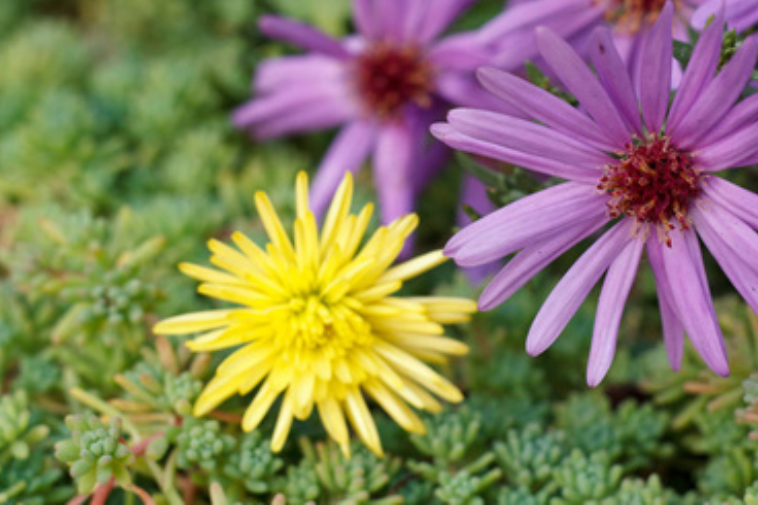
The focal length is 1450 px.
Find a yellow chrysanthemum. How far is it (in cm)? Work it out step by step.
Location: (324, 322)
Edges: (180, 268), (464, 351)
Span in pixels = √((464 − 180)² + (351 − 268)²) = 296 px
True span ≈ 2.6 cm
Depth = focal length × true span / span in pixels = 1450 × 2.6 / 296 = 12.7 cm
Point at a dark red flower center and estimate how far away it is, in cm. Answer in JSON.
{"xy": [651, 184], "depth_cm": 13.0}
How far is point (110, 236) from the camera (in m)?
0.16
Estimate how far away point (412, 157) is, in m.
0.17
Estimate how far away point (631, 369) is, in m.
0.16
